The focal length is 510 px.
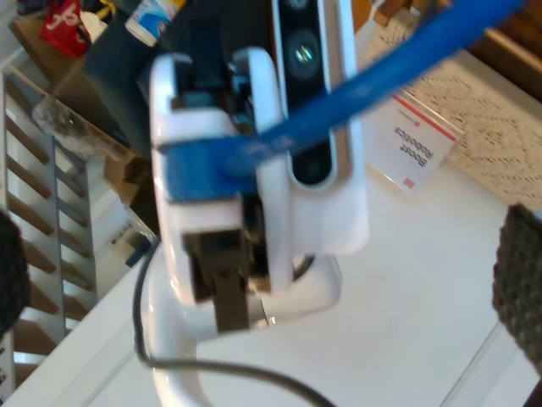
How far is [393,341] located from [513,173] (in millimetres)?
569

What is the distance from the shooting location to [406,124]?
57.35 inches

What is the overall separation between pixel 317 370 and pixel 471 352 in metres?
0.394

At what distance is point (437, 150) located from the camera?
1433 mm

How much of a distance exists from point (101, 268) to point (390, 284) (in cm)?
242.2

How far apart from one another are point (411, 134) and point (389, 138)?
0.059m

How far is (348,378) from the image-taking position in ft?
4.343

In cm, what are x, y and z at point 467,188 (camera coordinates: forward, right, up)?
(148.2, 54.5, 3.7)

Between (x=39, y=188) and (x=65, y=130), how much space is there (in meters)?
0.375

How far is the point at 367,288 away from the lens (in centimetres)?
138.1

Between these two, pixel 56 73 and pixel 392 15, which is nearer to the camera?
pixel 392 15

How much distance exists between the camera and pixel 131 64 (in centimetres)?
194.8

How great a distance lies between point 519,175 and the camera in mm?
1423

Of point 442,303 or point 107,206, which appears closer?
point 442,303

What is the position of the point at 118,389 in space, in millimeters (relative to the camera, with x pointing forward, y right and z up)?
(1301, -396, -470)

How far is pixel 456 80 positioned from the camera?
4.369ft

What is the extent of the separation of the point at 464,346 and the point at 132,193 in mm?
2181

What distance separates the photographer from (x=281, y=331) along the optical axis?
1.361 m

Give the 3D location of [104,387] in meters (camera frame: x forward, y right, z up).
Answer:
(1.303, -0.433, -0.466)

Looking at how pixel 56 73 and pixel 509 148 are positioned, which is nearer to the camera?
pixel 509 148

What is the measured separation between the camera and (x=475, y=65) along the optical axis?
1292 millimetres
